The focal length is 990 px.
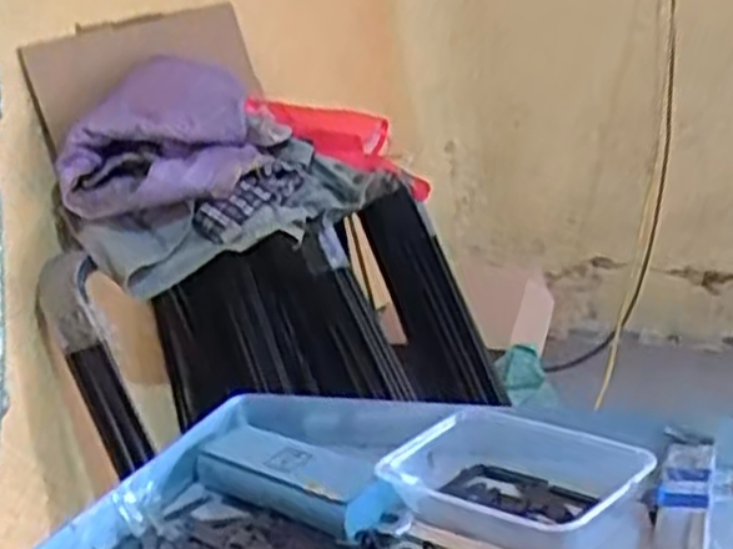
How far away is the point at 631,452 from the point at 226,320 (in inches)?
46.94

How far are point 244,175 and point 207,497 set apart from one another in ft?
2.71

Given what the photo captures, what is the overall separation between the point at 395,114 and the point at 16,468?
1.66 m

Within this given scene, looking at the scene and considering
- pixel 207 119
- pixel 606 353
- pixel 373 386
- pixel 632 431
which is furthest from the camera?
pixel 606 353

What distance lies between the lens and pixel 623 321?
2.67 metres

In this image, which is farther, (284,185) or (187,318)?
(187,318)

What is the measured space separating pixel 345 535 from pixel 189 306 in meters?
1.16

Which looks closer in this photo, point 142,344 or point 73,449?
point 73,449

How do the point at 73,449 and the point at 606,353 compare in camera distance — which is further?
the point at 606,353

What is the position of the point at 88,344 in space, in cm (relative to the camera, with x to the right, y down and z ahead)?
(-41.5, 10.5, 148.0)

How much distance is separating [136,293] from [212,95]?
0.33 metres

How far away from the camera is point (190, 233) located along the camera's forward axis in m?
1.49

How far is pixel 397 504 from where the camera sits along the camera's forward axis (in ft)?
2.15

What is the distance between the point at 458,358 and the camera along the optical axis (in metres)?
1.91

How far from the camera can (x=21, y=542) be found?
5.078 feet

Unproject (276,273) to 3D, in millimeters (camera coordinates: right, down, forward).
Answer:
(-149, -1, 1636)

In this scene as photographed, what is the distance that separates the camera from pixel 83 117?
1528mm

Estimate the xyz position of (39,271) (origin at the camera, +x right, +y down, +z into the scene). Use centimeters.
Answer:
(-51.5, -0.5, 156.4)

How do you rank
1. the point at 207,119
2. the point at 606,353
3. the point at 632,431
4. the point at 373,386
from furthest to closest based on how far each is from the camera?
the point at 606,353
the point at 373,386
the point at 207,119
the point at 632,431

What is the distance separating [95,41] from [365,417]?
1.15 m

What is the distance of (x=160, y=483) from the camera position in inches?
28.17

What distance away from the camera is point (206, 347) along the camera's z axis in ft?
5.96

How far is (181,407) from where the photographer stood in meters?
1.90
